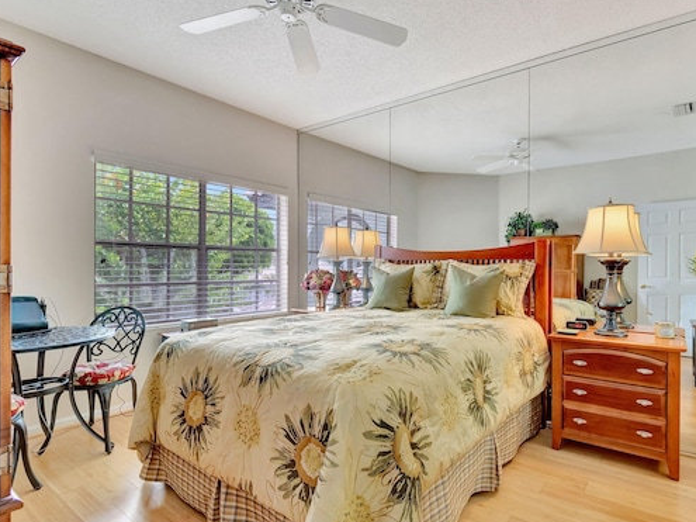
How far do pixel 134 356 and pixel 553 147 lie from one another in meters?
3.64

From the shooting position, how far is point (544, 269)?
9.19 feet

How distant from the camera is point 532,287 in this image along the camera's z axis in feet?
9.43

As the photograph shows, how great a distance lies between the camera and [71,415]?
3.27 meters

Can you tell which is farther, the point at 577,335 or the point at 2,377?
the point at 577,335

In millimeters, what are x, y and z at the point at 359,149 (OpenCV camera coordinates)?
(148, -1259, 4641)

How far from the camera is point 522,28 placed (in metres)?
2.73

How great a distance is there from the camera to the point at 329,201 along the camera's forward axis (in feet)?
16.0

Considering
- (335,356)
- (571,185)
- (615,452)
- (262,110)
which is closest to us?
(335,356)

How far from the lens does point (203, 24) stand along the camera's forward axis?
7.58 ft

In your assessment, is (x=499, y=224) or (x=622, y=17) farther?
(x=499, y=224)

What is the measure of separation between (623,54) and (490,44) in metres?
0.94

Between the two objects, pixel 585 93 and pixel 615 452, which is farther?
pixel 585 93

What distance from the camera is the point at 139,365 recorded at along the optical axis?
375 centimetres

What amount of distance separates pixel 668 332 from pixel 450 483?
1.72m

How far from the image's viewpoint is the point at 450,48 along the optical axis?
3036mm

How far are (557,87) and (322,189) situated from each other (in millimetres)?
2685

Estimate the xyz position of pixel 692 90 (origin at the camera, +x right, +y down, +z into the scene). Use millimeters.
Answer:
(2519, -1243, 2769)

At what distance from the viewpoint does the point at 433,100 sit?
378 cm

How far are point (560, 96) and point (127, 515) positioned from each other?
396 centimetres

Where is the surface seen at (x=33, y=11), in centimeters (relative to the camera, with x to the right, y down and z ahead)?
(-205, -163, 291)

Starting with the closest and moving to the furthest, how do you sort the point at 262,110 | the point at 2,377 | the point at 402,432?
the point at 2,377
the point at 402,432
the point at 262,110

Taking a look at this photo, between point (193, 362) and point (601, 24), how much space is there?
327 cm
